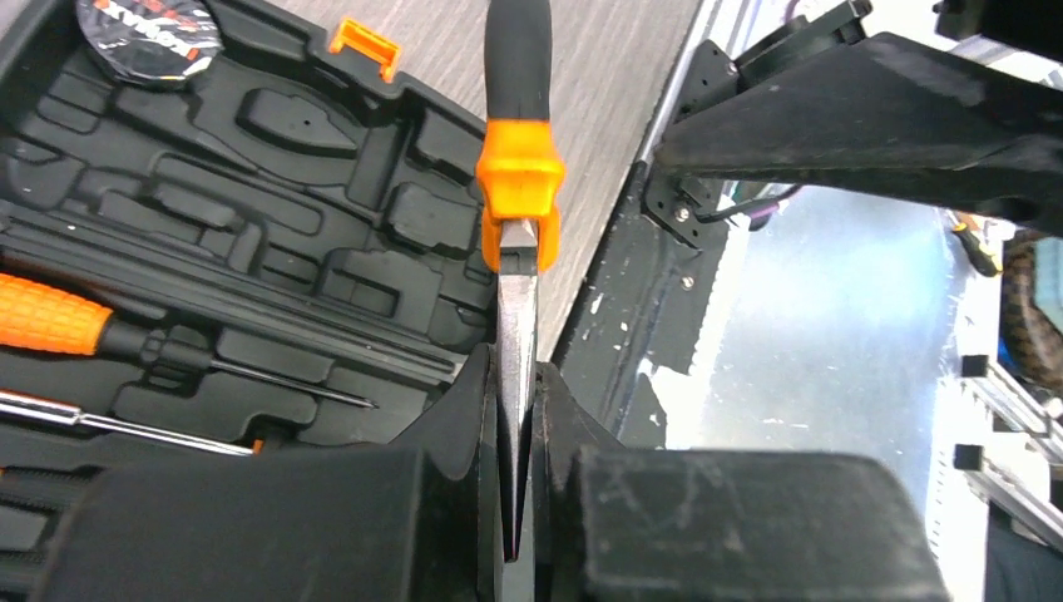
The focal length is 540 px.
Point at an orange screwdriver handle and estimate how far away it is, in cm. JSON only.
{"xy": [53, 322], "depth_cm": 21.2}
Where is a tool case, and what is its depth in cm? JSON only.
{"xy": [248, 206], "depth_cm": 27.8}
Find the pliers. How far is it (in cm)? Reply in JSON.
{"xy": [518, 168], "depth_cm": 12.4}
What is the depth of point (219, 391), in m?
0.243
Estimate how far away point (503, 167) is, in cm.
12.4
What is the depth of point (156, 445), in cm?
22.7
